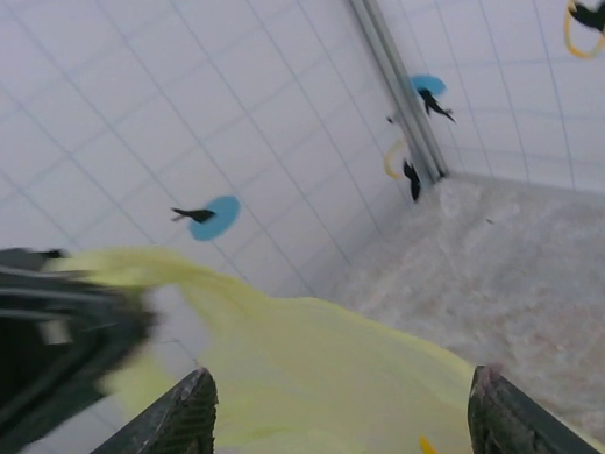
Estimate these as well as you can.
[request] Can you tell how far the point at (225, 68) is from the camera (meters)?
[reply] The camera is 0.631 meters from the point at (225, 68).
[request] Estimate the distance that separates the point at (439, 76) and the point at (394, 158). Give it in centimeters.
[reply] I'd say 17.0 centimeters.
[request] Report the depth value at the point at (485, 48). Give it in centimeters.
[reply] The depth is 58.9 centimeters.
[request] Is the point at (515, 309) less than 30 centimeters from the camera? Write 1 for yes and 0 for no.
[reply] 0
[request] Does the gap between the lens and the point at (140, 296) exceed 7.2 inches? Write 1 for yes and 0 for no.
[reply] 0
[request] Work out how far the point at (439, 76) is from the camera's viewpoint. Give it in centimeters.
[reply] It's 69.2 centimeters away.
